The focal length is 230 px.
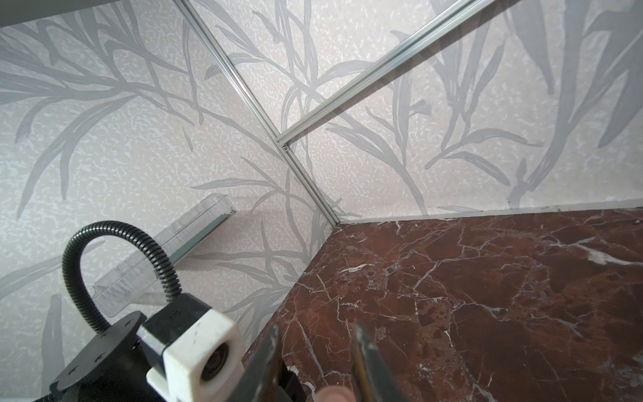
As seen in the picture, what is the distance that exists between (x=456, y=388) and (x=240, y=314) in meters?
0.615

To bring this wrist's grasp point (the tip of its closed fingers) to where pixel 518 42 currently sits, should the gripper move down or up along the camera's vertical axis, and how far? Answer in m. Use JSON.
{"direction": "up", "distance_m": 0.288}

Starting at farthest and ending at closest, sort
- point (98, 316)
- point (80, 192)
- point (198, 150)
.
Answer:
1. point (198, 150)
2. point (80, 192)
3. point (98, 316)

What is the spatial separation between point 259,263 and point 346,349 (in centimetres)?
41.6

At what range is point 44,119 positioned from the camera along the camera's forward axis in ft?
1.733

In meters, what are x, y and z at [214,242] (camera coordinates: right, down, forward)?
(-0.311, 0.116, 0.715)

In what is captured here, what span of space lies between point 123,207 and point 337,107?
2.057 feet

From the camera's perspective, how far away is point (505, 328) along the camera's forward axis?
34.1 centimetres

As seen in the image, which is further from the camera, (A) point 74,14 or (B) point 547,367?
(A) point 74,14

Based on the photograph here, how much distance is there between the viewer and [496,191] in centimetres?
51.0

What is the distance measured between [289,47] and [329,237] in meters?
0.605

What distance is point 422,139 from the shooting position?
21.44 inches

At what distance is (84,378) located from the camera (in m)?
0.145

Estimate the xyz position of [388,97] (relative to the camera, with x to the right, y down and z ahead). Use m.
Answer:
(0.178, -0.232, 0.531)

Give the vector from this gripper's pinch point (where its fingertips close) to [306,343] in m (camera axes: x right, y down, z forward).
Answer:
(-0.015, 0.273, 0.462)

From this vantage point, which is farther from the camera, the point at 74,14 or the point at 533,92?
the point at 74,14

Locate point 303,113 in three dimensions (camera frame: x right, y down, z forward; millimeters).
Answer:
(-30, -266, 716)

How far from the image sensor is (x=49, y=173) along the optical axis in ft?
1.723

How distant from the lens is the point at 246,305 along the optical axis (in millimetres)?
751

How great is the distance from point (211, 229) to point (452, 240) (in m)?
0.599

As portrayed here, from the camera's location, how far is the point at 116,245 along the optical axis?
22.92 inches

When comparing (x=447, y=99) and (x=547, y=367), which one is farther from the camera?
(x=447, y=99)

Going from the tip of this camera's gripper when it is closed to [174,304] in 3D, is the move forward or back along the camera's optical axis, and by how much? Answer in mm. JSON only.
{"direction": "forward", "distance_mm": 33}

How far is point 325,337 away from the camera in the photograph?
0.536 meters

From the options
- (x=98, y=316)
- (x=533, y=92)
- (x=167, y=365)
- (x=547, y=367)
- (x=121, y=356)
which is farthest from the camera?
(x=533, y=92)

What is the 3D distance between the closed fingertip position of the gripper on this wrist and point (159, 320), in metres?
0.083

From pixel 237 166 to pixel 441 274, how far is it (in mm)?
663
